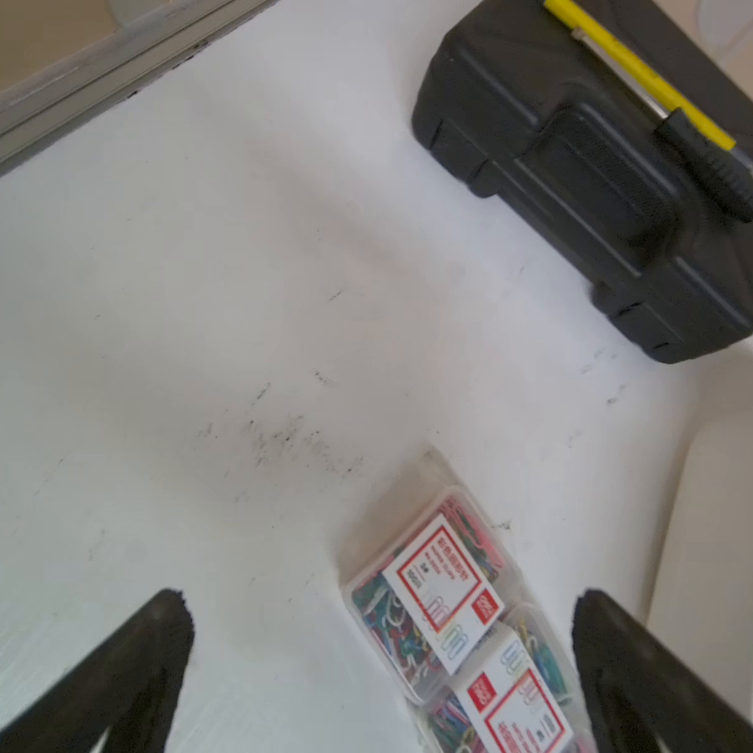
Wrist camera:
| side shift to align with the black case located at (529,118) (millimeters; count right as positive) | 77 |
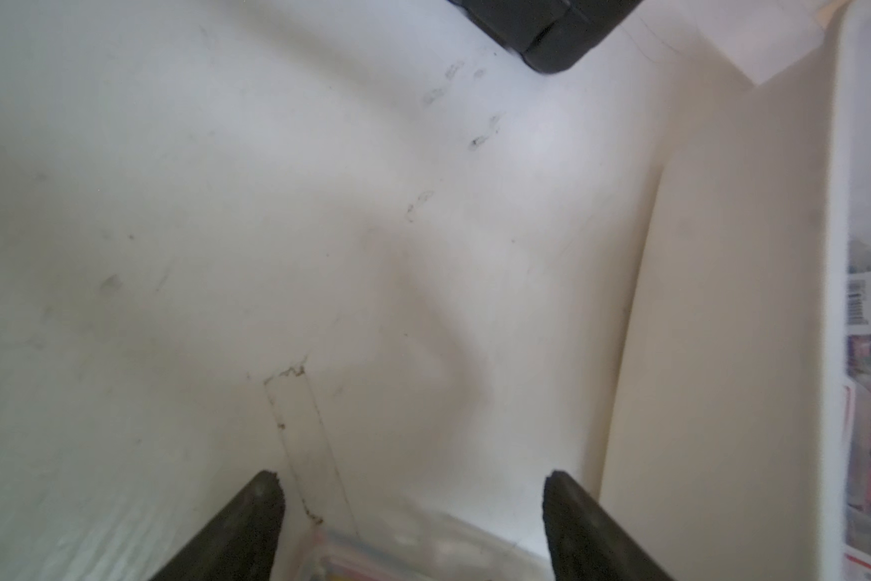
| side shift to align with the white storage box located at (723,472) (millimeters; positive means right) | 82 |
